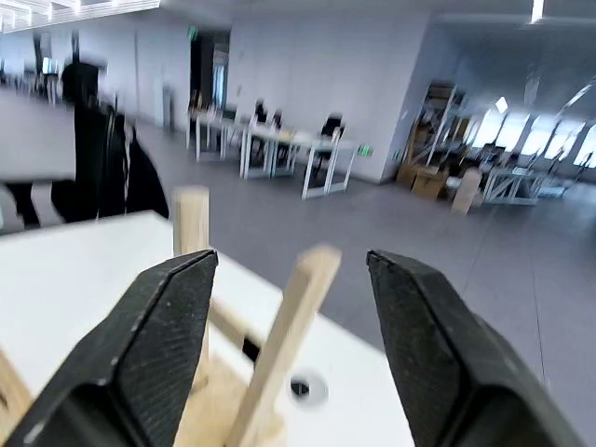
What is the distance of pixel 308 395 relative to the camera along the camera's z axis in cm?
35.6

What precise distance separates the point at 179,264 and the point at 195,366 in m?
0.030

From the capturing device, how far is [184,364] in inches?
2.86

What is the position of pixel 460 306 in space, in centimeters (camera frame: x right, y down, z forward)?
(3.6, 1.4, 6.1)

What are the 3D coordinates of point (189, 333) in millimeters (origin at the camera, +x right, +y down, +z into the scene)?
(-28, 25, 76)

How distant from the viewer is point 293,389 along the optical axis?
35.9 centimetres

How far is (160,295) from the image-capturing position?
6.5 centimetres

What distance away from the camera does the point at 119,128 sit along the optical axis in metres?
0.954

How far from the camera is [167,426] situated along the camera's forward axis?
65 mm

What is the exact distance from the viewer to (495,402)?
0.050 m

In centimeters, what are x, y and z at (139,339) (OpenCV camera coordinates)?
(-3.1, 1.9, 5.6)

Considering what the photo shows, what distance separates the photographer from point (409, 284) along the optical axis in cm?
6.9

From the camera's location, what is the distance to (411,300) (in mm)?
68
